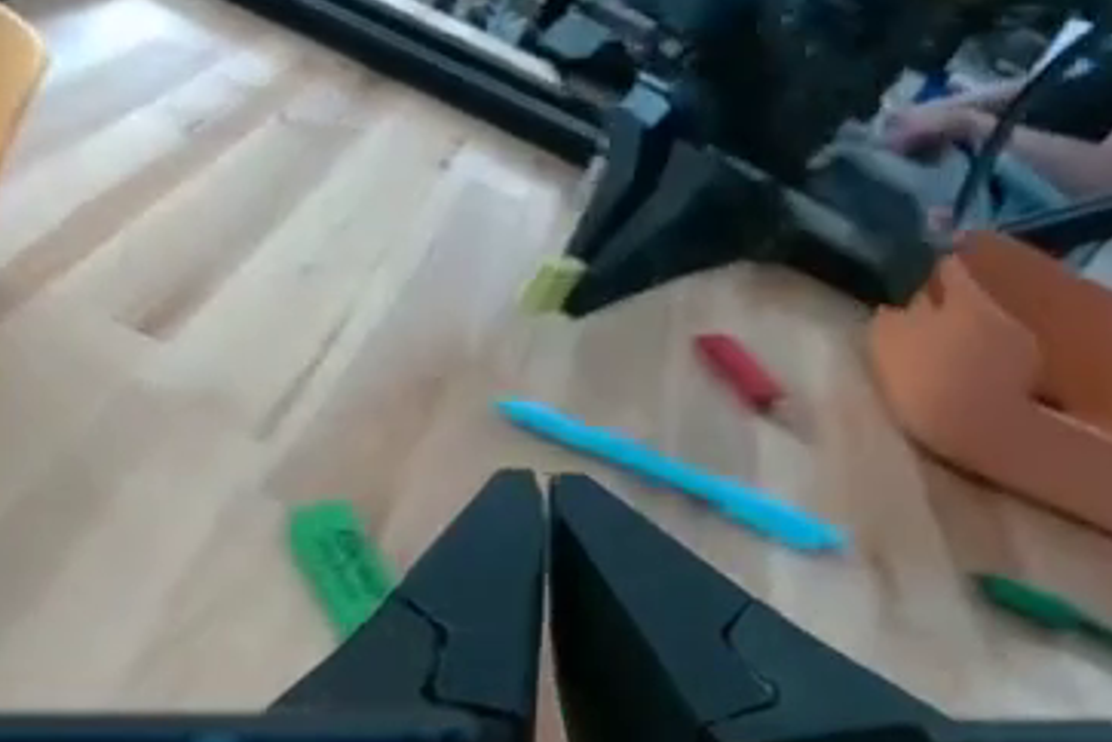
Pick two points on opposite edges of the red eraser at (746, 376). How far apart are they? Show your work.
True span: about 4.6 cm
Edges: (705, 334), (774, 404)
Apparent span = sqrt((774 - 705)^2 + (404 - 334)^2) = 98 px
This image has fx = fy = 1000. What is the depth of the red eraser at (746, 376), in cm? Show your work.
Distance from the camera = focal length * true span / apparent span = 1000 * 4.6 / 98 = 46.9 cm
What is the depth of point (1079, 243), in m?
0.56
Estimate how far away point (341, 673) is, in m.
0.06
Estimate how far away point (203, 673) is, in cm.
23.2
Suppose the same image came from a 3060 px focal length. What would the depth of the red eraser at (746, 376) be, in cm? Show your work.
Distance from the camera = focal length * true span / apparent span = 3060 * 4.6 / 98 = 143.6 cm
